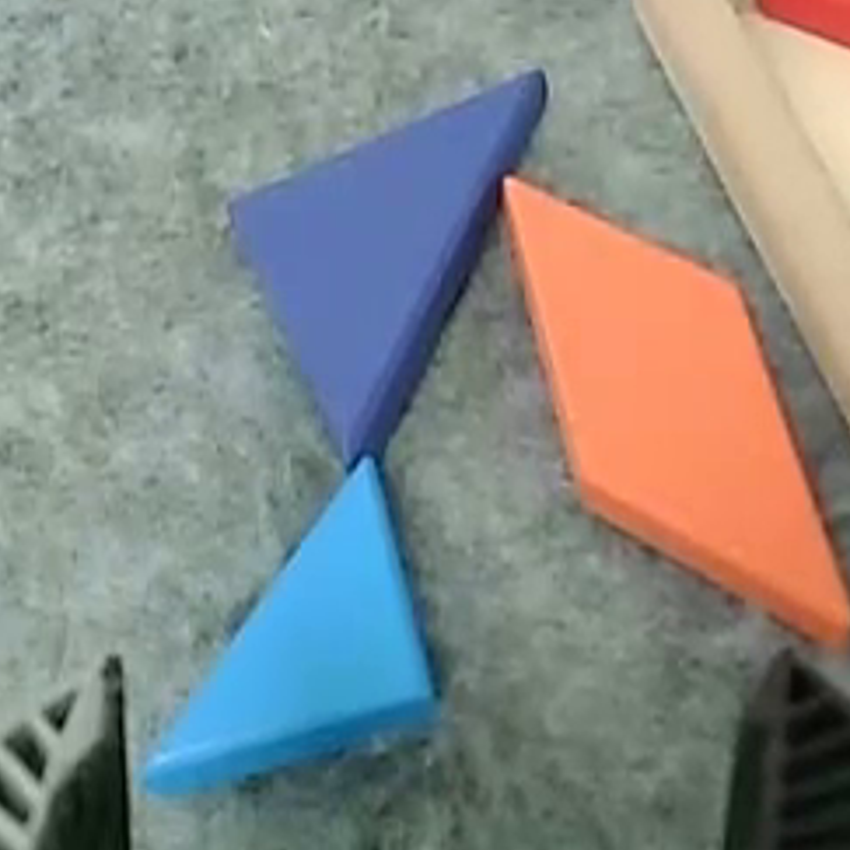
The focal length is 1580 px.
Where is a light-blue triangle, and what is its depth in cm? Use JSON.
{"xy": [309, 652], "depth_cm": 18.0}
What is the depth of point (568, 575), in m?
0.189
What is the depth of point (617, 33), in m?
0.229
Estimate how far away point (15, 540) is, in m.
0.205
